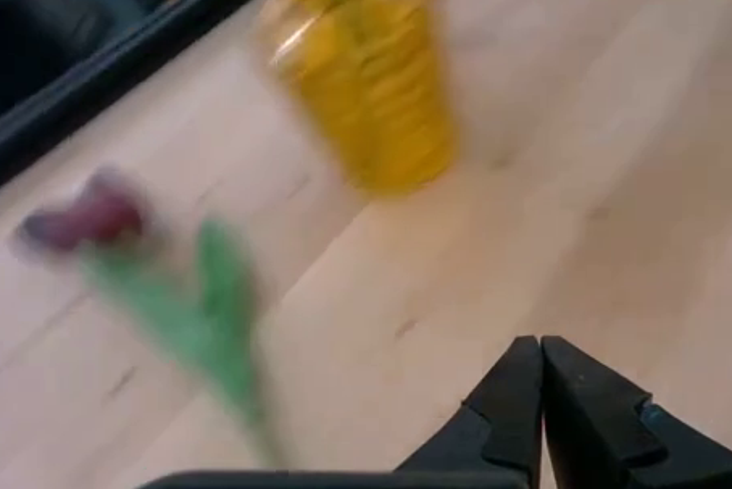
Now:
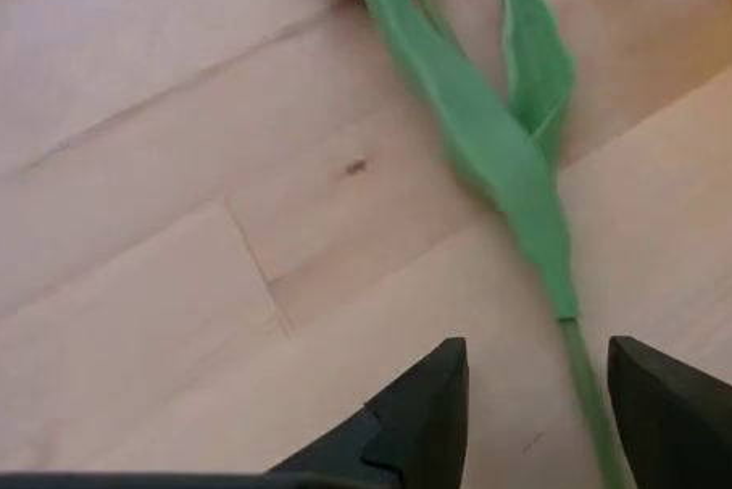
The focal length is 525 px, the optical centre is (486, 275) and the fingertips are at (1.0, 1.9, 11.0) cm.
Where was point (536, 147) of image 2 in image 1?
[218, 326]
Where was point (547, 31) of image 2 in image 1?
[226, 244]
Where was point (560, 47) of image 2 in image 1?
[235, 251]
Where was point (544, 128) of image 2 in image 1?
[229, 306]
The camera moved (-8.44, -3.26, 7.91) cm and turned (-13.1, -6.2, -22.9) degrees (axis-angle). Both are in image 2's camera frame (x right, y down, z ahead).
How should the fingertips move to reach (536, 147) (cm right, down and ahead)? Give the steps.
Match in image 1: (218, 326)
Lens distortion: small
Corrected for the turn = (218, 326) rotated by (13.1, 6.2, 22.9) degrees = (304, 113)
Disparity in x = 304 − 536 = -232 px
Pixels from centre = 304 − 486 = -182 px
Depth = (focal length × move right − pixels from centre × move ahead) / disparity = (525 × (-8.44) − (-182) × 7.91) / (-232) = (-4431 − (-1439.62)) / (-232) = -2991.38 / (-232) = 12.9 cm
Right of the camera = (x − centre x) × depth / focal length = (536 − 486) × 12.9 / 525 = 1.2 cm
Down from the camera = (y − centre y) × depth / focal length = (147 − 275) × 12.9 / 525 = -3.1 cm
From the fingertips = (right, down, depth) − fingertips = (1.2, -3.1, 12.9) − (1.0, 1.9, 11.0) = (0.2, -5.0, 1.9) cm
Would closing now pinch that exact spot? no
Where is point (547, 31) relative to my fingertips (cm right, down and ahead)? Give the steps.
Match in image 1: (226, 244)
Lens distortion: small
Corrected for the turn = (226, 244) rotated by (13.1, 6.2, 22.9) degrees = (335, 36)
Disparity in x = 335 − 547 = -212 px
Pixels from centre = 335 − 486 = -151 px
Depth = (focal length × move right − pixels from centre × move ahead) / disparity = (525 × (-8.44) − (-151) × 7.91) / (-212) = (-4431 − (-1194.41)) / (-212) = -3236.59 / (-212) = 15.3 cm
Right of the camera = (x − centre x) × depth / focal length = (547 − 486) × 15.3 / 525 = 1.8 cm
Down from the camera = (y − centre y) × depth / focal length = (31 − 275) × 15.3 / 525 = -7.1 cm
From the fingertips = (right, down, depth) − fingertips = (1.8, -7.1, 15.3) − (1.0, 1.9, 11.0) = (0.8, -9.0, 4.3) cm
Would closing now pinch that exact spot? no
